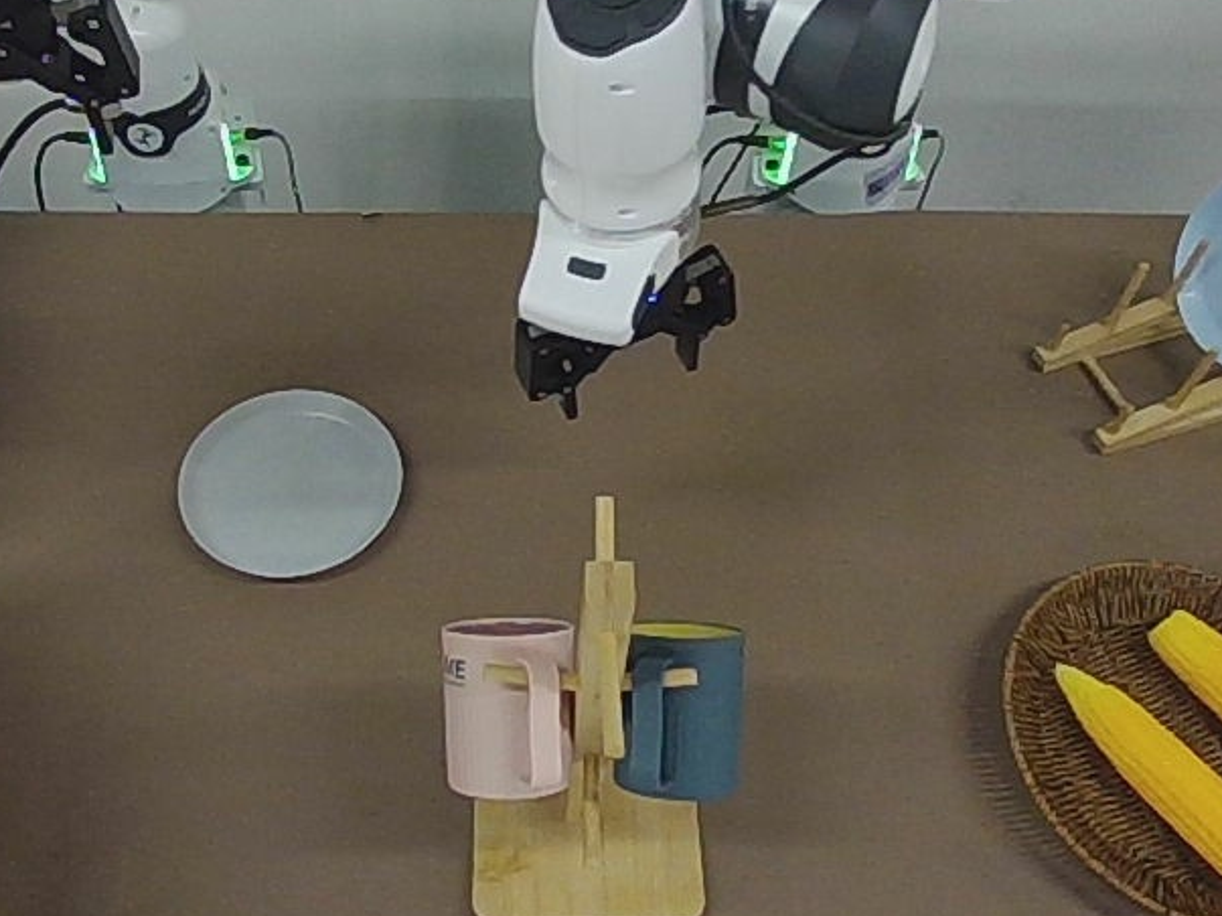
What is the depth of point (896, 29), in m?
0.613
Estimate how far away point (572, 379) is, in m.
0.829
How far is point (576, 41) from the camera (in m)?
0.587
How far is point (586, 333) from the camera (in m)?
0.688
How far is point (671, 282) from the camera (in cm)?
74.9
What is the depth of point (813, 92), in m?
0.624
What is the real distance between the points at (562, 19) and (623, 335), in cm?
17.4
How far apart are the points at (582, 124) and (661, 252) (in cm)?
10.3
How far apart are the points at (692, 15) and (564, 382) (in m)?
0.291
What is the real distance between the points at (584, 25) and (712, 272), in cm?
25.1
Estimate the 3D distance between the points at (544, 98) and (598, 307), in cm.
11.9
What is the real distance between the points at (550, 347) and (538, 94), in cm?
19.7
